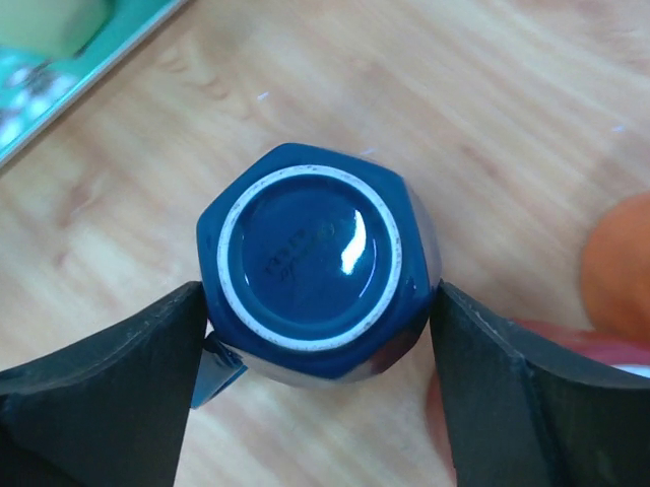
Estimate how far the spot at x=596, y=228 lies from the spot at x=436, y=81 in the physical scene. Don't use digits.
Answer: eleven centimetres
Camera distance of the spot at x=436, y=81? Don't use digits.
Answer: twenty-three centimetres
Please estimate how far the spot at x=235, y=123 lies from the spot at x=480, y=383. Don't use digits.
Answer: nineteen centimetres
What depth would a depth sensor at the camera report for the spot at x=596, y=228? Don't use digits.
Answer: twenty-one centimetres
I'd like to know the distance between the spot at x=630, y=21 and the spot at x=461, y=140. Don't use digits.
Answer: eleven centimetres
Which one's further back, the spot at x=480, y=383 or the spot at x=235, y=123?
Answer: the spot at x=235, y=123
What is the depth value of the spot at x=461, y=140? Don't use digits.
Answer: twenty-two centimetres
